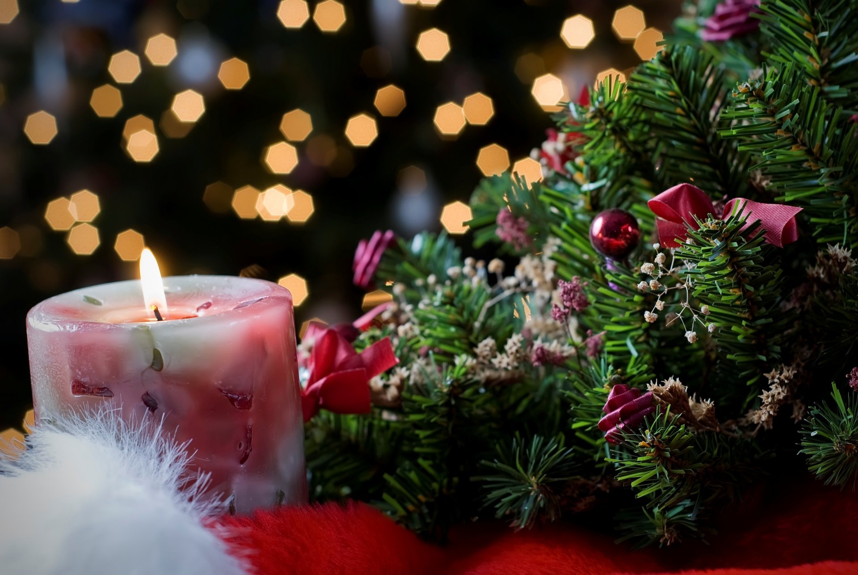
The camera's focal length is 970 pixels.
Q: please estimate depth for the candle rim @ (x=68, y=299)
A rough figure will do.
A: About 12 inches.
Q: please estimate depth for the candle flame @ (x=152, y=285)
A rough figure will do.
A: About 12 inches.
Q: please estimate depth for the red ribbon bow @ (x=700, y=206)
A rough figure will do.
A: About 11 inches.
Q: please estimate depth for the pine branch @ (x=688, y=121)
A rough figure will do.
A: About 12 inches.
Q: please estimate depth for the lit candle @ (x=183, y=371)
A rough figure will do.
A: About 11 inches.
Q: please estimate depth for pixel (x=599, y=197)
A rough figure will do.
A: About 13 inches.
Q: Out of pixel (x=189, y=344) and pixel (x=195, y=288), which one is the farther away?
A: Pixel (x=195, y=288).
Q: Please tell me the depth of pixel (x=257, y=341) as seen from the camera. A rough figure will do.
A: About 11 inches.
